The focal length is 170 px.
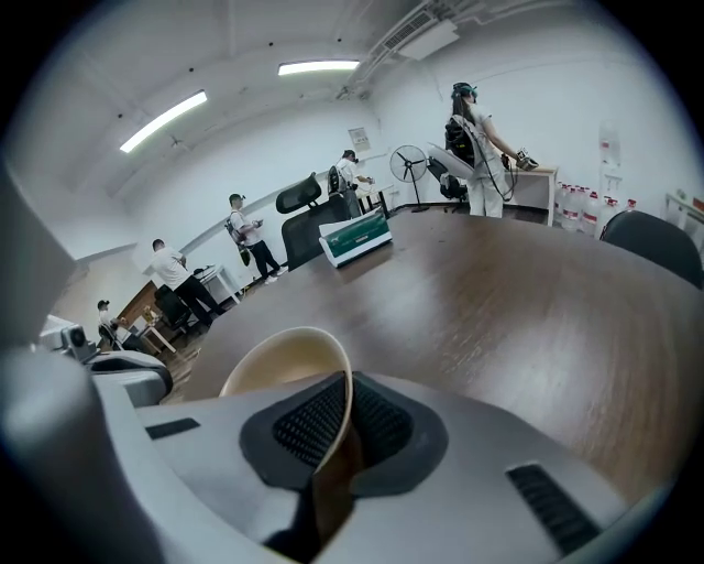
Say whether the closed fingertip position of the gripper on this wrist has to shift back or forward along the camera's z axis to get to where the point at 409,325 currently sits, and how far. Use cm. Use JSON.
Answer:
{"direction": "forward", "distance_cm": 7.6}

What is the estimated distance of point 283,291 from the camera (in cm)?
40.5

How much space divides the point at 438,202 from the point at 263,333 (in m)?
3.832

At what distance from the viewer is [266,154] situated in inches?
91.02

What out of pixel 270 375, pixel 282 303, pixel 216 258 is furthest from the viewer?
pixel 216 258

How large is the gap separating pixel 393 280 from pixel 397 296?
4.3 cm

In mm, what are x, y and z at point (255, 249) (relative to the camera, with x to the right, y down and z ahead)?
(-1667, -680, 2611)

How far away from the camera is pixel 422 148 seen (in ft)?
8.296

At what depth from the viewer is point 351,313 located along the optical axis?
9.38 inches

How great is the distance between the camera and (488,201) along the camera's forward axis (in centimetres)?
104.8

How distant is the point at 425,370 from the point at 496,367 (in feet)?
0.208

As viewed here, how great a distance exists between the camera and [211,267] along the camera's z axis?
249.8 cm

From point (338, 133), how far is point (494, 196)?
3.254 metres

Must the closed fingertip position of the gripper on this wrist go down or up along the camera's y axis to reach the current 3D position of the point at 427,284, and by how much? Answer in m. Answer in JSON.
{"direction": "up", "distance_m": 0.059}

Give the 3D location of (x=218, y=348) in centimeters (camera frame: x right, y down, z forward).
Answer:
(-29.3, 13.1, 29.5)

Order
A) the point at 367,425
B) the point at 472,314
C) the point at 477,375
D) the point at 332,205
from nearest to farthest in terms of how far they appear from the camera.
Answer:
the point at 367,425, the point at 477,375, the point at 472,314, the point at 332,205

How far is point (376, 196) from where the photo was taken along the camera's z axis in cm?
329.5

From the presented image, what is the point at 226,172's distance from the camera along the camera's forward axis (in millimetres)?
2134

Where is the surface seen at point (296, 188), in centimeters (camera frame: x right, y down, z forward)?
(-33.7, -60.6, 89.5)

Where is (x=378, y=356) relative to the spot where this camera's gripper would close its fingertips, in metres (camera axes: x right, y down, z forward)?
(0.035, 0.018, 0.059)

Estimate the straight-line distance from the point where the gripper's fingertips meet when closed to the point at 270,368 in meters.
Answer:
0.078

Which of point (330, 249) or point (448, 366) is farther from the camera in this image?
point (330, 249)

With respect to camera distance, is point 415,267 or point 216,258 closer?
point 415,267

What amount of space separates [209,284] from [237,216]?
139.6 cm

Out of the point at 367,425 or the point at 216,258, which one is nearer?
the point at 367,425

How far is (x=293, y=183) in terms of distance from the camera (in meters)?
2.723

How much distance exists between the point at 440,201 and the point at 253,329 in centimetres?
380.7
